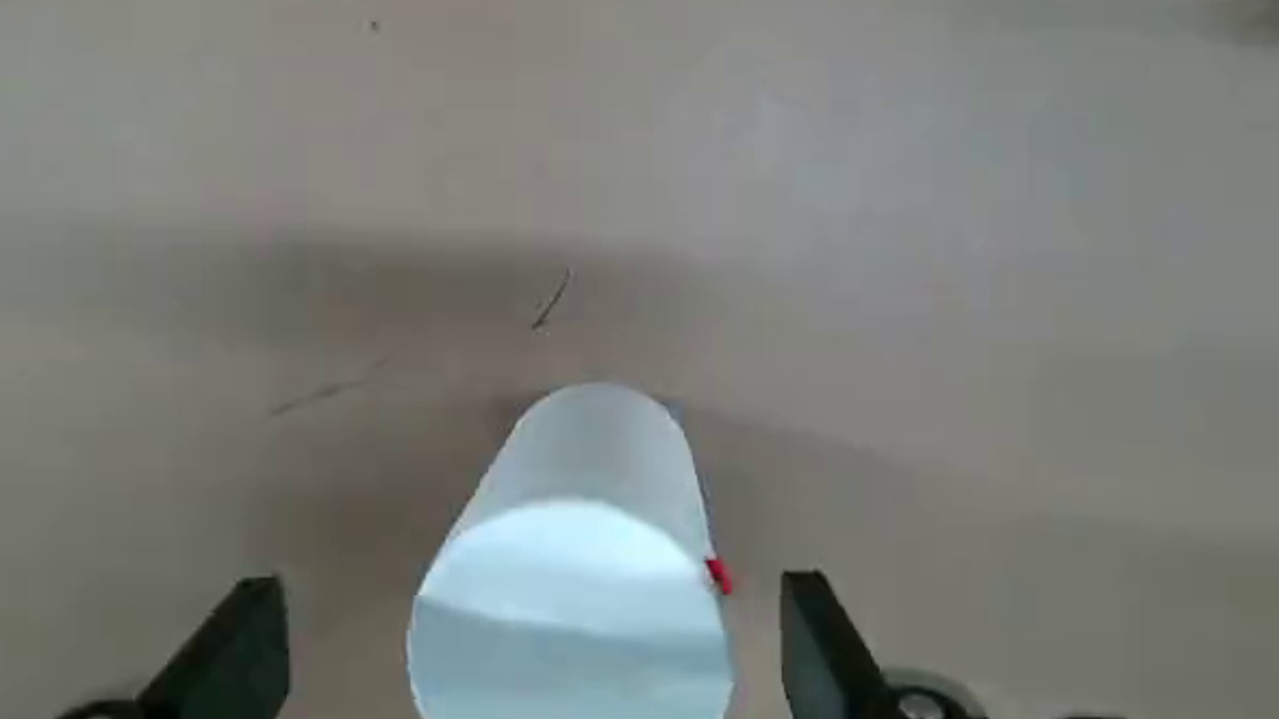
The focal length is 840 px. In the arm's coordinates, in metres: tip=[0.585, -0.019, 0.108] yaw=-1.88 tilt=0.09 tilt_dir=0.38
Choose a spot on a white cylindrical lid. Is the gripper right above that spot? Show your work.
White cylindrical lid: at (580, 628)
Spot straight below the gripper: (540, 580)
Error right in the image ≈ 0.008 m
Error up in the image ≈ -0.003 m
Image right, in the arm's axes = (cos(yaw), sin(yaw)) = (cos(-1.88), sin(-1.88)) = (-0.304, -0.953)
Image up, in the arm's axes = (-sin(yaw), cos(yaw)) = (0.953, -0.304)
Move = error right × image right + error up × image up = 0.008 × (-0.304, -0.953) + (-0.003) × (0.953, -0.304) = (-0.005, -0.007) m
Target = tip + move = (0.585, -0.019) + (-0.005, -0.007) = (0.580, -0.026) m
Distance to move = √((-0.005)² + (-0.007)²) = 0.009 m
Lined up (within 0.02 m)? 0.009 < 0.02, so yes
